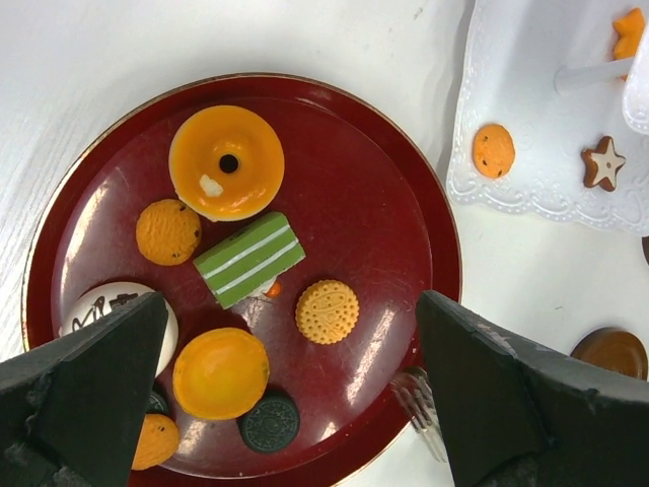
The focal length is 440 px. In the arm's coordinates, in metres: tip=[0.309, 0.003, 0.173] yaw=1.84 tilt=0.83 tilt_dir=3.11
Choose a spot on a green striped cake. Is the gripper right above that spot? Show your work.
Green striped cake: at (255, 256)
Spot straight below the gripper: (227, 255)
Gap right in the image ≈ 0.017 m
Gap up in the image ≈ -0.002 m
Image right, in the arm's axes = (cos(yaw), sin(yaw)) = (cos(1.84), sin(1.84)) = (-0.266, 0.964)
Image up, in the arm's axes = (-sin(yaw), cos(yaw)) = (-0.964, -0.266)
Move = gap right × image right + gap up × image up = 0.017 × (-0.266, 0.964) + (-0.002) × (-0.964, -0.266) = (-0.003, 0.017) m
New position = tip + move = (0.309, 0.003) + (-0.003, 0.017) = (0.306, 0.020) m
Length of the move = √((-0.003)² + 0.017²) = 0.017 m
Lined up (within 0.02 m)? 0.017 < 0.02, so yes
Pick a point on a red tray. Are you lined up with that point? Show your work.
Red tray: at (362, 202)
Spot straight below the gripper: (227, 255)
Gap right in the image ≈ 0.107 m
Gap up in the image ≈ 0.032 m
Image right, in the arm's axes = (cos(yaw), sin(yaw)) = (cos(1.84), sin(1.84)) = (-0.266, 0.964)
Image up, in the arm's axes = (-sin(yaw), cos(yaw)) = (-0.964, -0.266)
Move = gap right × image right + gap up × image up = 0.107 × (-0.266, 0.964) + 0.032 × (-0.964, -0.266) = (-0.059, 0.095) m
New position = tip + move = (0.309, 0.003) + (-0.059, 0.095) = (0.250, 0.098) m
Length of the move = √((-0.059)² + 0.095²) = 0.112 m
Lined up (within 0.02 m)? 0.112 ≥ 0.02, so no
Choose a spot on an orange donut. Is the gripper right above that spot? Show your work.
Orange donut: at (224, 149)
Spot straight below the gripper: (227, 255)
Gap right in the image ≈ -0.001 m
Gap up in the image ≈ 0.065 m
Image right, in the arm's axes = (cos(yaw), sin(yaw)) = (cos(1.84), sin(1.84)) = (-0.266, 0.964)
Image up, in the arm's axes = (-sin(yaw), cos(yaw)) = (-0.964, -0.266)
Move = gap right × image right + gap up × image up = -0.001 × (-0.266, 0.964) + 0.065 × (-0.964, -0.266) = (-0.062, -0.018) m
New position = tip + move = (0.309, 0.003) + (-0.062, -0.018) = (0.247, -0.015) m
Length of the move = √((-0.062)² + (-0.018)²) = 0.065 m
Lined up (within 0.02 m)? 0.065 ≥ 0.02, so no
